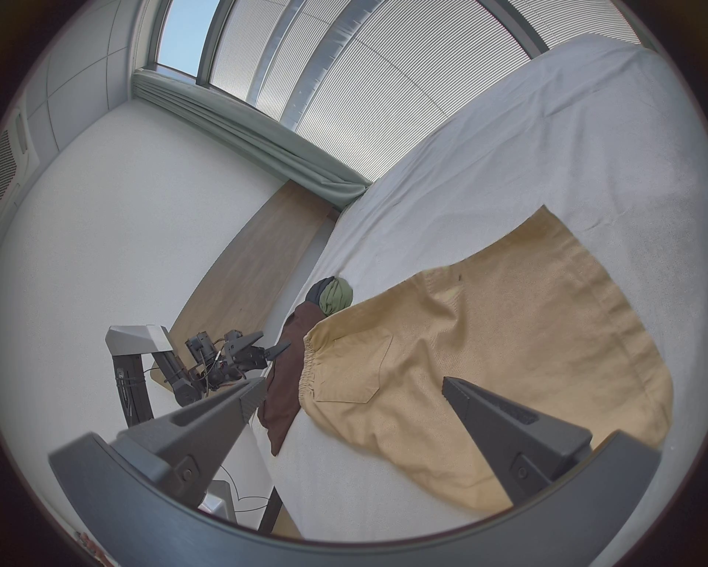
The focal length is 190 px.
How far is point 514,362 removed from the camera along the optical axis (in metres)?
0.13

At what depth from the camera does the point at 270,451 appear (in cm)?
36.4

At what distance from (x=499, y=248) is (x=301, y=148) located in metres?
1.30

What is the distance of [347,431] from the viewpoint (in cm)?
21.3

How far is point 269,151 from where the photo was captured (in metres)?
1.05

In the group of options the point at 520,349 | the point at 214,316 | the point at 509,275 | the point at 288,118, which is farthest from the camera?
the point at 288,118

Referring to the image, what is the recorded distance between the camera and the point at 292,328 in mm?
566

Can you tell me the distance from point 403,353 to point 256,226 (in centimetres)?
113.8

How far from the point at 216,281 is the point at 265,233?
15.73 inches

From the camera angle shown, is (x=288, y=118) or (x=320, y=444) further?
(x=288, y=118)

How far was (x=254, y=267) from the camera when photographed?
98.2 cm

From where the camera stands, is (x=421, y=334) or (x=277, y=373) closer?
(x=421, y=334)

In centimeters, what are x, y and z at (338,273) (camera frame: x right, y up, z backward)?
(-5.2, 3.7, -67.0)

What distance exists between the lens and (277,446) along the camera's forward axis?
36.2 cm

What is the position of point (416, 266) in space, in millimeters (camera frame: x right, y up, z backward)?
(114, 32, -336)

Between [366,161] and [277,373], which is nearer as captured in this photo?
[277,373]

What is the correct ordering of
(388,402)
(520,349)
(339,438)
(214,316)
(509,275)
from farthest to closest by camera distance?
(214,316), (339,438), (388,402), (509,275), (520,349)

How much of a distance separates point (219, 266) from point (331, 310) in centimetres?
77.0

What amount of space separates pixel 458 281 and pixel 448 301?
0.03 m

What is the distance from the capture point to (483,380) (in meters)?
0.15

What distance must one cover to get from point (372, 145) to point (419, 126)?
310mm

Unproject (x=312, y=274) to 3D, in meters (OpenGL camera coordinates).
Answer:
(-0.216, 0.053, -1.013)

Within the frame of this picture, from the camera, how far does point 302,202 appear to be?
50.51 inches
